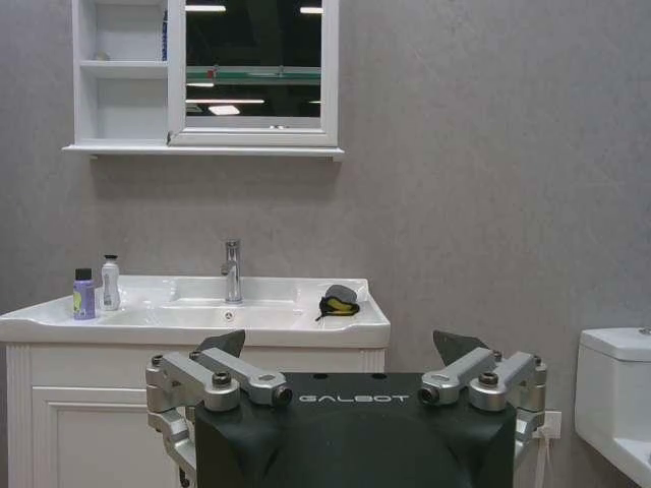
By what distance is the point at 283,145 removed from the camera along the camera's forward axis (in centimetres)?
111.9

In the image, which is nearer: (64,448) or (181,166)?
(64,448)

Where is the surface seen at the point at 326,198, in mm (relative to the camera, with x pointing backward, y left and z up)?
(-1235, -19, 151)

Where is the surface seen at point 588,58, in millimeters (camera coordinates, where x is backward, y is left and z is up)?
(-1200, -820, 578)

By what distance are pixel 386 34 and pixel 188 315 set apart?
1.027 m

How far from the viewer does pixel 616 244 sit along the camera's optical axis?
4.027 feet

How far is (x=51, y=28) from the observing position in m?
1.217

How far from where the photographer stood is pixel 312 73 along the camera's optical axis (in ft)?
3.721

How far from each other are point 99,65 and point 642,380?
1755 mm

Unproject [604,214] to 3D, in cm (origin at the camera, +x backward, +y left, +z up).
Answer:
(-122.4, -88.7, 10.4)

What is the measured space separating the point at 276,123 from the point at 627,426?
4.240ft

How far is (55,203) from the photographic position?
1.243m

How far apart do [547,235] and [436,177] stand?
1.289 ft

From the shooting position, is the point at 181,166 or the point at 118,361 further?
the point at 181,166

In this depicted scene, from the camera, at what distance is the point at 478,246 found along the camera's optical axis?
4.063 ft

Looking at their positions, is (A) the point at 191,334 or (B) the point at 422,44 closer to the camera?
(A) the point at 191,334

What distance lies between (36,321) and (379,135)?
99.9cm

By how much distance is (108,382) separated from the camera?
2.631 feet

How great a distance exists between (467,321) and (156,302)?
95.5cm

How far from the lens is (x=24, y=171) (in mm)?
1240

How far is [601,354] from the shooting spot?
1.143m
